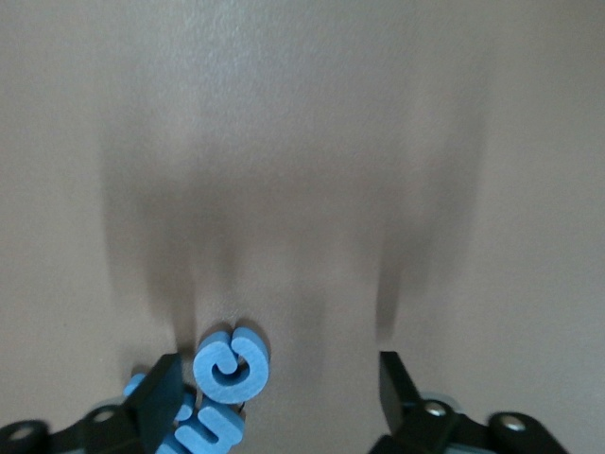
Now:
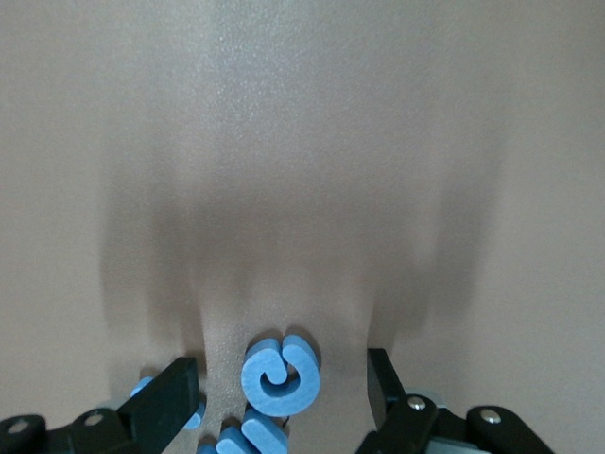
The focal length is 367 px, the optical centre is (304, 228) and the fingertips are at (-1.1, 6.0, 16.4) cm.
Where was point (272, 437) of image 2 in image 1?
[228, 422]
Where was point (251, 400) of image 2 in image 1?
[205, 390]
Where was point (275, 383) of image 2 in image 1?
[226, 373]
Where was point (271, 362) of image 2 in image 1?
[221, 354]
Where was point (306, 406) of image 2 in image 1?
[257, 392]
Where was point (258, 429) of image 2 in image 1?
[214, 416]
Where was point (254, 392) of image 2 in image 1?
[207, 382]
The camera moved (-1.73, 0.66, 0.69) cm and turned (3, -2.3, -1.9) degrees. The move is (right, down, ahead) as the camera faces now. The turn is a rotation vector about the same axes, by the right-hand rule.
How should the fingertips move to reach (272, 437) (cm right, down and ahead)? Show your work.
In image 1: (228, 422)
Lens distortion: small
With the camera's turn undone = (228, 422) rotated by (-3, 2.3, 1.9) degrees = (234, 443)
Shift in x = 234 - 272 = -38 px
Pixels from centre = 234 - 304 = -70 px
Depth = (focal length · move right - pixels from centre · move ahead) / shift = (367 · (-1.73) - (-70) · 0.69) / (-38) = (-634.91 - (-48.3)) / (-38) = -586.61 / (-38) = 15.4 cm
Right of the camera = (x - centre x) · depth / focal length = (272 - 304) · 15.4 / 367 = -1.3 cm
Down from the camera = (y - centre y) · depth / focal length = (437 - 228) · 15.4 / 367 = 8.8 cm
From the fingertips = (right, down, depth) - fingertips = (-1.3, 8.8, 15.4) - (-1.1, 6.0, 16.4) = (-0.2, 2.8, -1.0) cm
Between the fingers? no
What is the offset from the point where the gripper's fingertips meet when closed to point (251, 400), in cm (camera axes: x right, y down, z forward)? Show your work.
In image 1: (205, 390)
Lens distortion: small
With the camera's turn undone = (205, 390) rotated by (-3, 2.3, 1.9) degrees = (213, 408)
Shift in x = 213 - 251 = -38 px
Pixels from centre = 213 - 304 = -91 px
Depth = (focal length · move right - pixels from centre · move ahead) / shift = (367 · (-1.73) - (-91) · 0.69) / (-38) = (-634.91 - (-62.79)) / (-38) = -572.12 / (-38) = 15.1 cm
Right of the camera = (x - centre x) · depth / focal length = (251 - 304) · 15.1 / 367 = -2.2 cm
Down from the camera = (y - centre y) · depth / focal length = (400 - 228) · 15.1 / 367 = 7.1 cm
From the fingertips = (right, down, depth) - fingertips = (-2.2, 7.1, 15.1) - (-1.1, 6.0, 16.4) = (-1.1, 1.1, -1.3) cm
Between the fingers? yes
